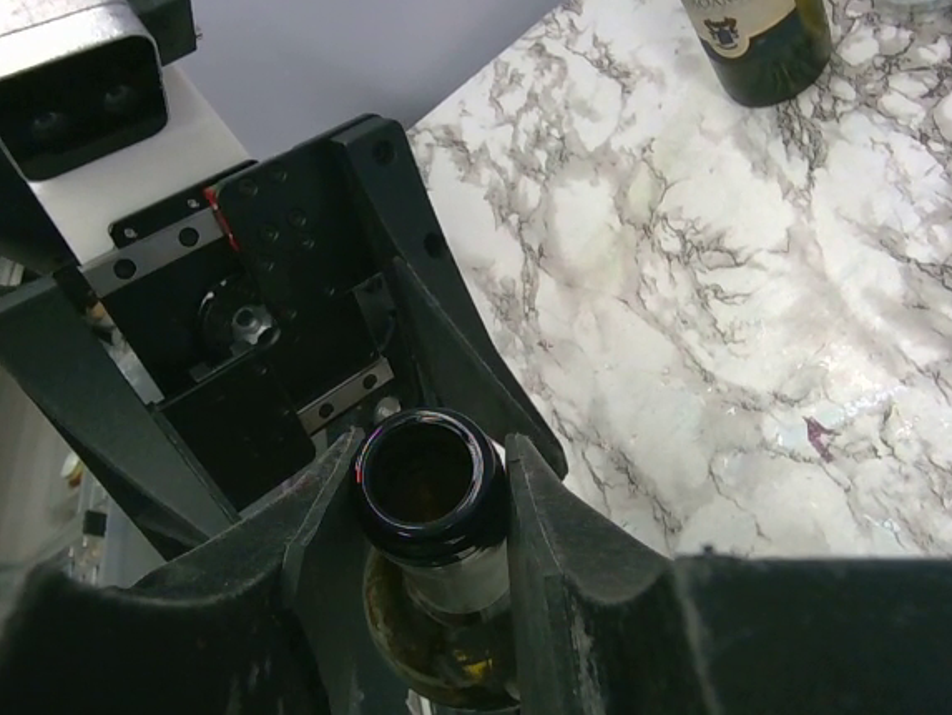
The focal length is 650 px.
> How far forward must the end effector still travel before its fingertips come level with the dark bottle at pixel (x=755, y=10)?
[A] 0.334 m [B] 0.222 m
[A]
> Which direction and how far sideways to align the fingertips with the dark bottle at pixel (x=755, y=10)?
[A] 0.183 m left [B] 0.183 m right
[B]
